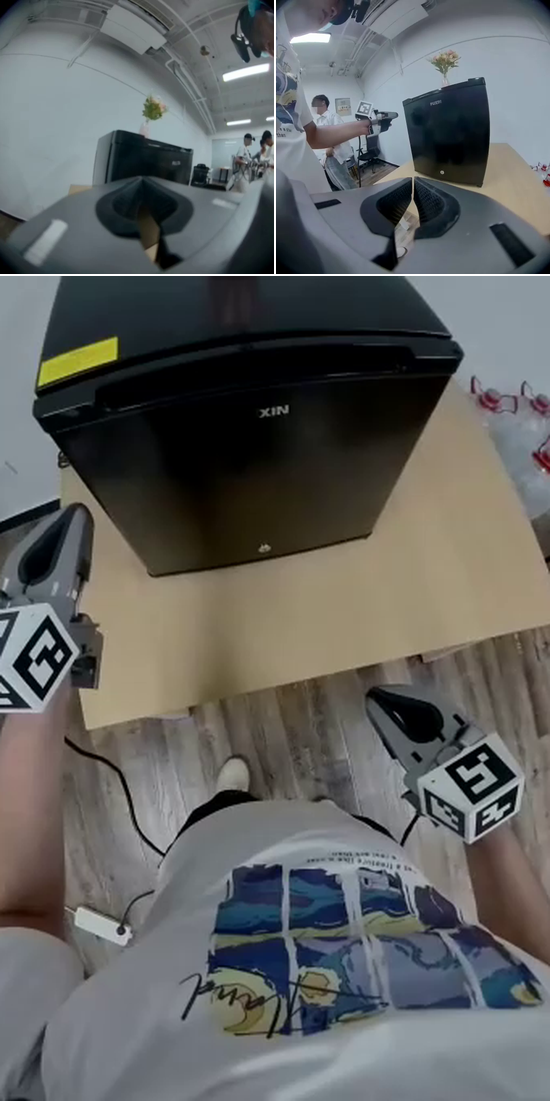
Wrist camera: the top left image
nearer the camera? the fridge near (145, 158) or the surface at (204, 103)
In the depth comparison of the fridge near (145, 158) and the surface at (204, 103), the closer one is the fridge near (145, 158).
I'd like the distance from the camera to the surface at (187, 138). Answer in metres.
The surface at (187, 138) is at a depth of 2.21 m.
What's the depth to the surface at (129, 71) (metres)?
The surface at (129, 71) lies at roughly 1.18 m from the camera.
